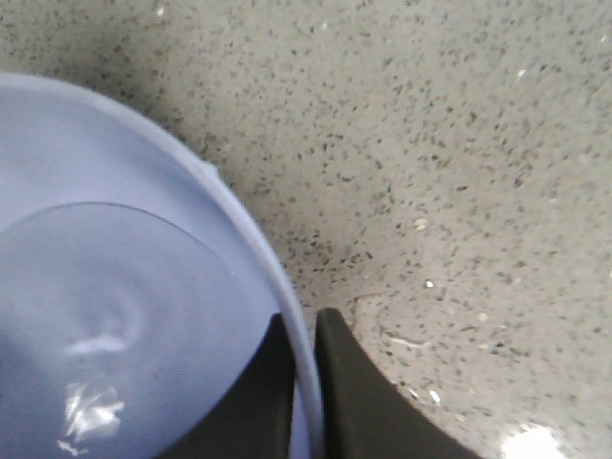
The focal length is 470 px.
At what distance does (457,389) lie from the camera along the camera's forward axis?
16.7 centimetres

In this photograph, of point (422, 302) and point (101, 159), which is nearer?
point (101, 159)

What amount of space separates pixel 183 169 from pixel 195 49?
2.96 inches

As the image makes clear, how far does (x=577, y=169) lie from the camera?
17.4 centimetres

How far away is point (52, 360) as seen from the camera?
0.157 meters

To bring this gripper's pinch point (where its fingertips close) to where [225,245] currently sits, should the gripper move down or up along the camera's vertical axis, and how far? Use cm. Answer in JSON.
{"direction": "up", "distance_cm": 2.3}

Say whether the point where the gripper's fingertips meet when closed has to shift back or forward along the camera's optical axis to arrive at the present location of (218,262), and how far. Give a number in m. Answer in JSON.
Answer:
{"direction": "forward", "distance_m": 0.040}

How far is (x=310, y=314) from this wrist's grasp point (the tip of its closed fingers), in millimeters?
54

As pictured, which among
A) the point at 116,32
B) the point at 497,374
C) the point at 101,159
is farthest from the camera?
the point at 116,32

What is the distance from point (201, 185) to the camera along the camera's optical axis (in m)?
0.138

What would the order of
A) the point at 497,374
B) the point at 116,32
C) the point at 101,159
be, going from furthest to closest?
the point at 116,32 > the point at 497,374 > the point at 101,159

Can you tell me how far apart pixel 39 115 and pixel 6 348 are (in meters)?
0.080

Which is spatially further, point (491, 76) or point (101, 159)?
point (491, 76)

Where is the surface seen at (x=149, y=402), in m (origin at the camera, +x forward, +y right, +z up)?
(0.156, -0.053, -0.060)

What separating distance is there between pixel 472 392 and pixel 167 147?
0.131 metres

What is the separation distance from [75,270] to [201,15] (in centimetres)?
10.8

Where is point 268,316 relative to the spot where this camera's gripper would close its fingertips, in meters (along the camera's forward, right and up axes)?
(0.038, -0.015, 0.000)

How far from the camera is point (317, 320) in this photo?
10.8cm

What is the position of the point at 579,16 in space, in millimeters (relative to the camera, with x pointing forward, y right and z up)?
(181, 104, 78)

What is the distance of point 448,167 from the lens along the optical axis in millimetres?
176

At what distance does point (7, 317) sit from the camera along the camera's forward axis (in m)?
0.154

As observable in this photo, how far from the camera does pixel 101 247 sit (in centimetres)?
15.5

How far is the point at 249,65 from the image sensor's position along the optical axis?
0.603ft

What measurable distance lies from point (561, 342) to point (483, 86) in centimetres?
9.8

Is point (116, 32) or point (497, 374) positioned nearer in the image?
point (497, 374)

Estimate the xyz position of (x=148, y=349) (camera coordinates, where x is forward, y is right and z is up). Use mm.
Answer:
(158, -54, -44)

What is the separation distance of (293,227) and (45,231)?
8.2cm
